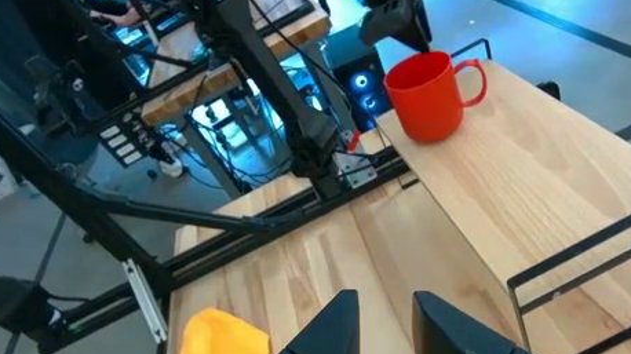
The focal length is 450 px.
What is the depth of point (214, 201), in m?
2.533
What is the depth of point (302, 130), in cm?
69.5
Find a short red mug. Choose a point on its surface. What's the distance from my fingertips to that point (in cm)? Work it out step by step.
Where the fingertips would meet: pixel (397, 309), depth ≈ 10.9 cm
Short red mug: pixel (420, 81), depth ≈ 58.1 cm
Ahead = object depth − fingertip depth = 58.1 − 10.9 = 47.2 cm
Right of the fingertips ≈ 7.7 cm
Down from the fingertips ≈ -21.4 cm
Total distance = √(ahead² + right² + down²) = √(47.2² + 7.7² + (-21.4)²) = 52.4 cm
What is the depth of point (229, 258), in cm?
83.9
